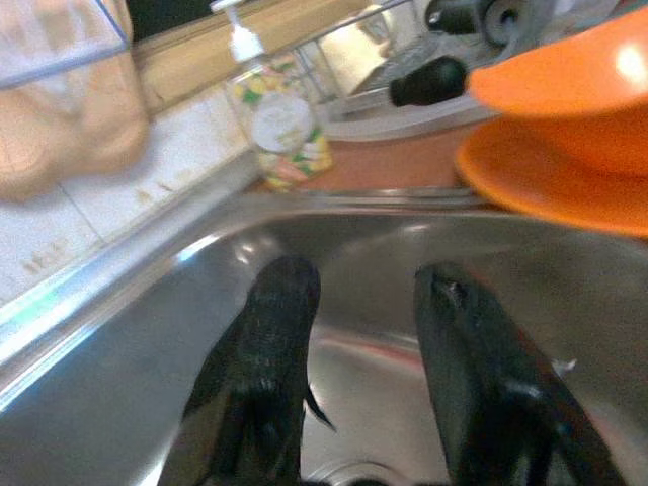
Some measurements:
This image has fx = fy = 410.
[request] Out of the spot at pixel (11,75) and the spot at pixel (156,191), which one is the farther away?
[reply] spot at pixel (156,191)
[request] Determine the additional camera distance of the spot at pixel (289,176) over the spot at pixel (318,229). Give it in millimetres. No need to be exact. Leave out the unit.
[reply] 63
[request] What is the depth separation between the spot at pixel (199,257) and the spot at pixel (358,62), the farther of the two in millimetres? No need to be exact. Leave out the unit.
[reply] 123
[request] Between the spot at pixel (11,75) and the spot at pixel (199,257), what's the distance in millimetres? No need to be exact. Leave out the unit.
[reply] 195
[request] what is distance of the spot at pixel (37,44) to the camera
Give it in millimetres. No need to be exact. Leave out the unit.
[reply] 316
